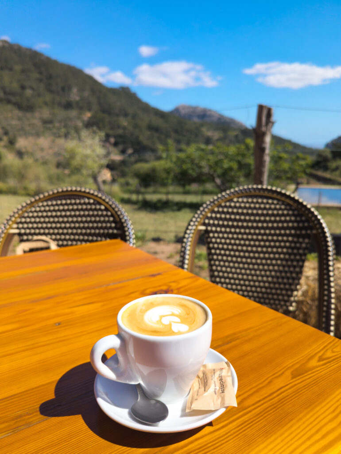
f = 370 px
### Jaw opening for the white ceramic cup @ 155,356? (Unit: inches)
Somewhere near 3.9 inches.

### Compute the real length of the chair backrest @ 263,247. (Unit: inches)
About 18.9 inches, I think.

### Judging by the image, how wide do you think the sugar packet is? (Unit: inches)
2.0 inches or so.

### Width of the metal spoon greater than 2.9 inches?
no

### What is the depth value of the chair backrest @ 263,247? (Unit: inches)
44.6 inches.

